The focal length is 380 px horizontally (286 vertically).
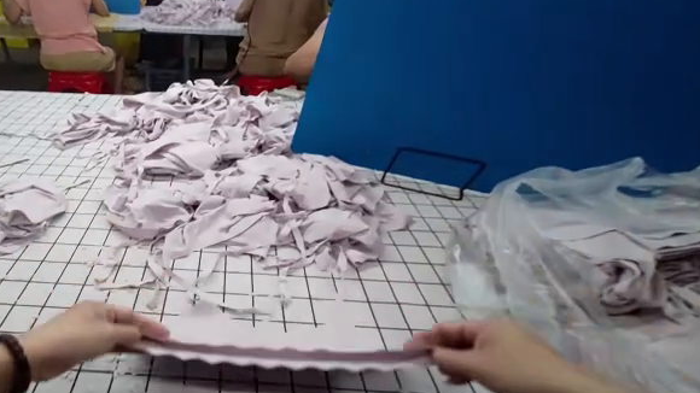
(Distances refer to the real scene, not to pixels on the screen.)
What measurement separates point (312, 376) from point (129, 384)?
0.199 meters

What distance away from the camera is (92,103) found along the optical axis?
943mm

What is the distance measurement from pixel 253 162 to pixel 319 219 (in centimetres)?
21.7

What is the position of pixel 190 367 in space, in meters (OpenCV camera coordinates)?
(-0.163, 0.251, 0.371)

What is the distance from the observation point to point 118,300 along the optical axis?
16.09 inches

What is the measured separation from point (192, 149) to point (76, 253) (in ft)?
1.220

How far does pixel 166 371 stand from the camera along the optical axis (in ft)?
1.166

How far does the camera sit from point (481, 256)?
0.645 metres

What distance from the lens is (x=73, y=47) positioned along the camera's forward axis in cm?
166.0

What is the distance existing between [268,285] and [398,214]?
0.329 m

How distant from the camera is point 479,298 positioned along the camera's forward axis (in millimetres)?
577

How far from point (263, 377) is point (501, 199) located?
42.7 cm

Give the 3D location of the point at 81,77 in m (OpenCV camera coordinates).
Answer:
(-1.496, -0.956, 1.896)

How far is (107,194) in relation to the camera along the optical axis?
0.559 metres

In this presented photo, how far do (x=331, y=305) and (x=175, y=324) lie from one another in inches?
8.17

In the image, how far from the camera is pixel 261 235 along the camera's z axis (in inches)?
23.03

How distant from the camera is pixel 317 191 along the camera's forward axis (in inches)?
25.35

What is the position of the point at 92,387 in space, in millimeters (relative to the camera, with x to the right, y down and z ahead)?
(-248, 262, 308)
